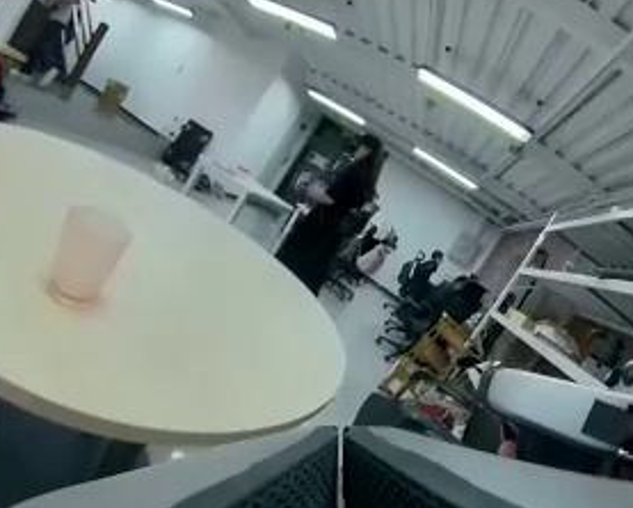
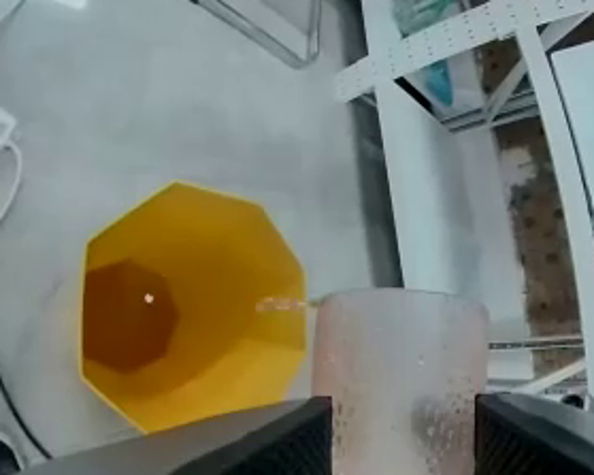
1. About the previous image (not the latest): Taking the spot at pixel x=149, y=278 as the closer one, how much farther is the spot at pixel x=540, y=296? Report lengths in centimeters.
The spot at pixel x=540, y=296 is 249 centimeters farther back.
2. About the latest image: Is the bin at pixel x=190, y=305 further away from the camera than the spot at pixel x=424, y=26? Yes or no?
no
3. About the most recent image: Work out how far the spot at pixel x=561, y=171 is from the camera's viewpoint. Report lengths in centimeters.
Depth: 54 centimeters.
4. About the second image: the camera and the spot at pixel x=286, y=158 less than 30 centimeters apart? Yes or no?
no
